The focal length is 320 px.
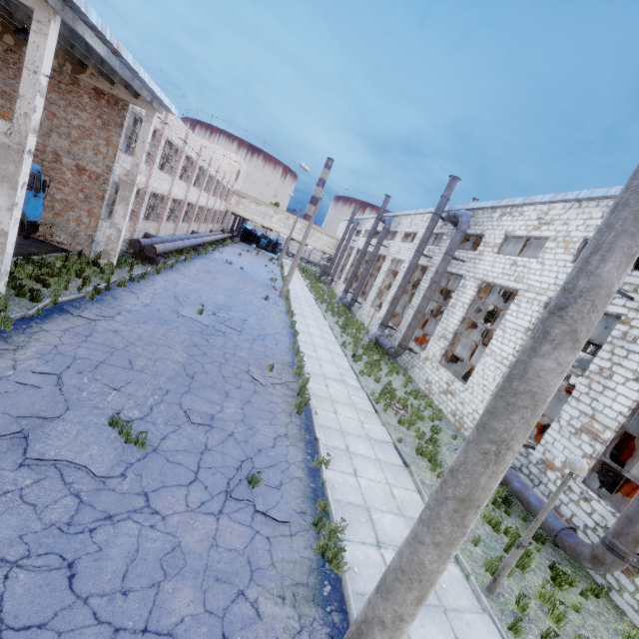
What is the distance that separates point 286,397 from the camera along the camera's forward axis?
36.2ft

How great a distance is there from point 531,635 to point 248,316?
15793 mm

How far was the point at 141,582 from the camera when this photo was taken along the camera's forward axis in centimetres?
444

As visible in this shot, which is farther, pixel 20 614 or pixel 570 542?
pixel 570 542

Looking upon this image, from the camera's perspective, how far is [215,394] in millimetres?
9453

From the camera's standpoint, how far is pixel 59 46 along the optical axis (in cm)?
1209

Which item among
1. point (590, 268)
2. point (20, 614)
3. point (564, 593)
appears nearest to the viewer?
point (590, 268)

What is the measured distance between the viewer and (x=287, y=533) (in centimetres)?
609

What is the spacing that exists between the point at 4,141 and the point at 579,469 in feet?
50.0

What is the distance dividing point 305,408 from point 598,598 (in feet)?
29.0

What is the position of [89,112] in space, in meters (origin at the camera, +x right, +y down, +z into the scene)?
(-10.61, -9.55, 14.73)

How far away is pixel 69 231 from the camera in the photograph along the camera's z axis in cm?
1597

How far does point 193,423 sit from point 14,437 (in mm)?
3227

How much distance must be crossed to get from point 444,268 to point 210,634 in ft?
61.9

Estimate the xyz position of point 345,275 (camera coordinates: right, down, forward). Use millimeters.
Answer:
(3626, -6088, 43781)

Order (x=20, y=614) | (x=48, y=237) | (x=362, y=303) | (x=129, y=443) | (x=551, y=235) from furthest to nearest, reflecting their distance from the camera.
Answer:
(x=362, y=303)
(x=48, y=237)
(x=551, y=235)
(x=129, y=443)
(x=20, y=614)

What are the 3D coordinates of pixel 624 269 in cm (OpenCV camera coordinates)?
(233, -38, 244)

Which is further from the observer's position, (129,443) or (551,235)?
(551,235)

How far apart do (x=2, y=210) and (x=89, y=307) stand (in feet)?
12.0

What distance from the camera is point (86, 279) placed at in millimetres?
12688

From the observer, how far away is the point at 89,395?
288 inches

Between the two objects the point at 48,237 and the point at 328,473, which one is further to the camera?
the point at 48,237

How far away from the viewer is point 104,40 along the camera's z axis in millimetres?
9109
